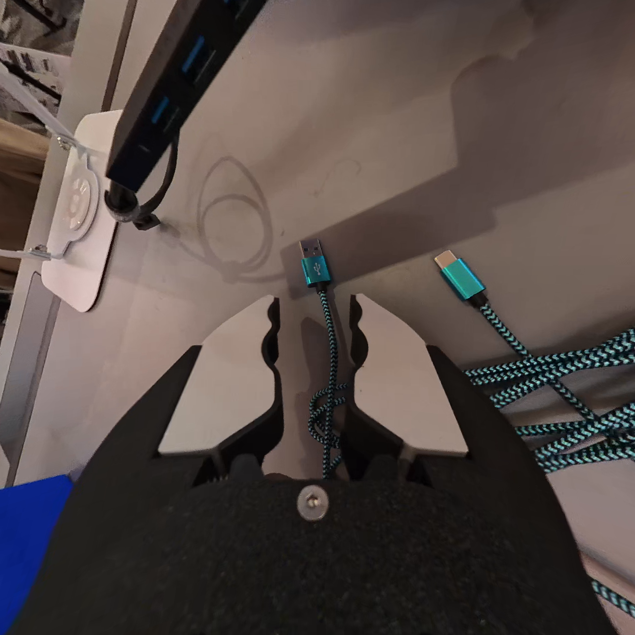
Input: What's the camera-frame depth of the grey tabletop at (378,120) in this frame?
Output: 15.0 centimeters.
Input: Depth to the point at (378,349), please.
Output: 9.1 centimeters.
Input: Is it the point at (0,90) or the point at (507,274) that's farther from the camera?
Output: The point at (0,90).
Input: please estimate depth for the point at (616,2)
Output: 10.5 centimeters.
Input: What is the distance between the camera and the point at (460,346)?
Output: 12.1 centimeters.
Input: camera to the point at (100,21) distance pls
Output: 35.5 centimeters.
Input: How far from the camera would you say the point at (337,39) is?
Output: 16.9 centimeters.
